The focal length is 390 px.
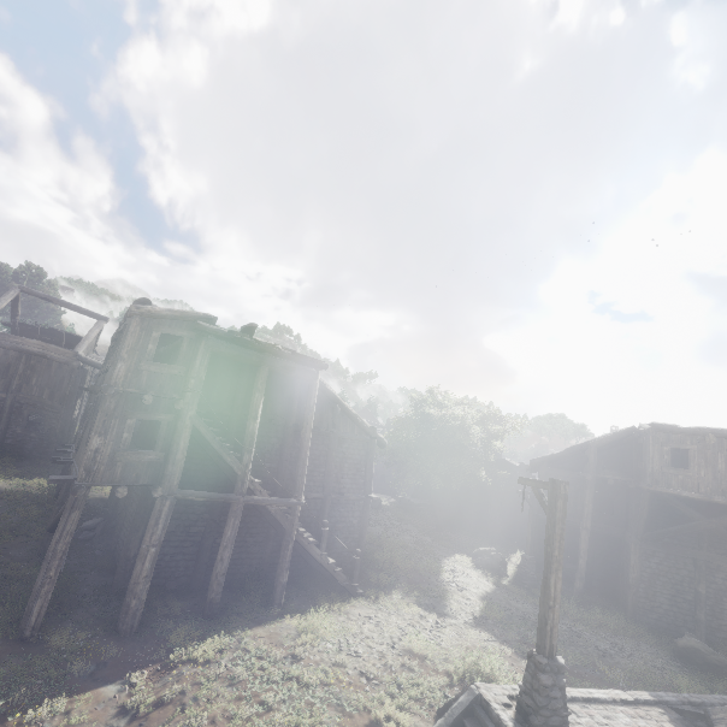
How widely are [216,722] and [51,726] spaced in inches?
130

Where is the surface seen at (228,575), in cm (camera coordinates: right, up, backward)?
(-536, -845, -1516)

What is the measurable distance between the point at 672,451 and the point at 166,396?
2779 cm

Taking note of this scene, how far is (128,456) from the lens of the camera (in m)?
11.7

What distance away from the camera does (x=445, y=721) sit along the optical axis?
8.01m

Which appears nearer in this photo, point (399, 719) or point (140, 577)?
point (399, 719)

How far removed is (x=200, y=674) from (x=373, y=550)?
11.8 metres

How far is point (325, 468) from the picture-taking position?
1809 cm

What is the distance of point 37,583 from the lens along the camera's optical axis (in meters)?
10.3

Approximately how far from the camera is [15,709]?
8092 mm

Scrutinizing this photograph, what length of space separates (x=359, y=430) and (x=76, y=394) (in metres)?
16.5

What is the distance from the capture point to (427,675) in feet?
36.9

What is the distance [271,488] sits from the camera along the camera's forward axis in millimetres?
16516

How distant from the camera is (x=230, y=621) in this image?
12.4 m

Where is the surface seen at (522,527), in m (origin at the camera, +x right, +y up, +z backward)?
(13.76, -14.26, -32.79)

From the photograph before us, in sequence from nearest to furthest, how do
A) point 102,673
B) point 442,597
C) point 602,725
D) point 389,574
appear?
point 602,725
point 102,673
point 442,597
point 389,574

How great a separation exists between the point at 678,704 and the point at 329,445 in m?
13.8

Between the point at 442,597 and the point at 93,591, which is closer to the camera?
the point at 93,591

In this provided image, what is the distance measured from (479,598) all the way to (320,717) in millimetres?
11593

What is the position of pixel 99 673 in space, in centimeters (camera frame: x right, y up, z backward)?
(-659, -775, -954)

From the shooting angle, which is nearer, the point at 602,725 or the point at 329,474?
the point at 602,725

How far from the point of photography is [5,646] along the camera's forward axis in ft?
31.5

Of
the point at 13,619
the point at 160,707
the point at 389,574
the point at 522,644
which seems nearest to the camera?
the point at 160,707
